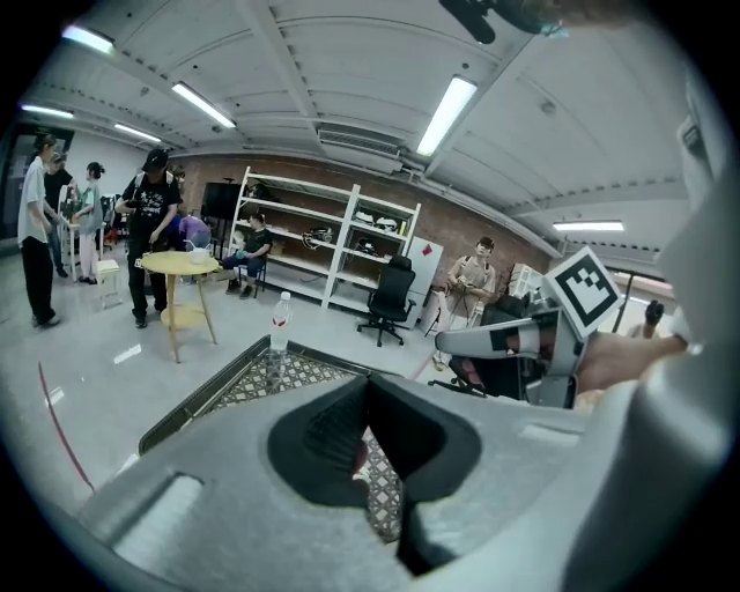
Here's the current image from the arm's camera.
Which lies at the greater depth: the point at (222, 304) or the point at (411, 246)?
the point at (411, 246)
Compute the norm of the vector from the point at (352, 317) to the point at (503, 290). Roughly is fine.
11 feet
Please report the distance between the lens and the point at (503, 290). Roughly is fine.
11 feet
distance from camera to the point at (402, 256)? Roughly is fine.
9 feet
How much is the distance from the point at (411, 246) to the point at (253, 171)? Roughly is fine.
12 feet
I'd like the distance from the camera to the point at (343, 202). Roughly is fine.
10 feet
